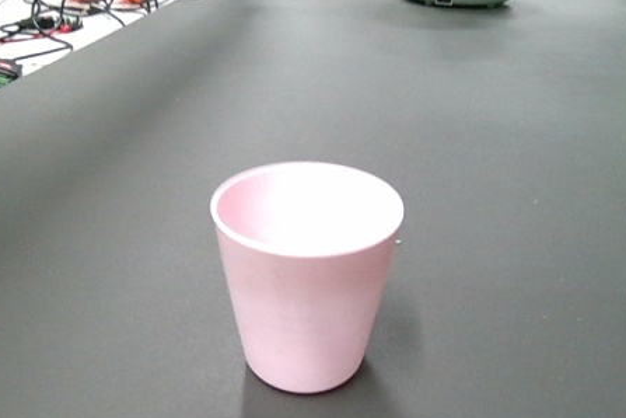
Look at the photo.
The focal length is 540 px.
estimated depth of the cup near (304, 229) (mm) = 250
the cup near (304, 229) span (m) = 0.099
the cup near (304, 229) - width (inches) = 2.6
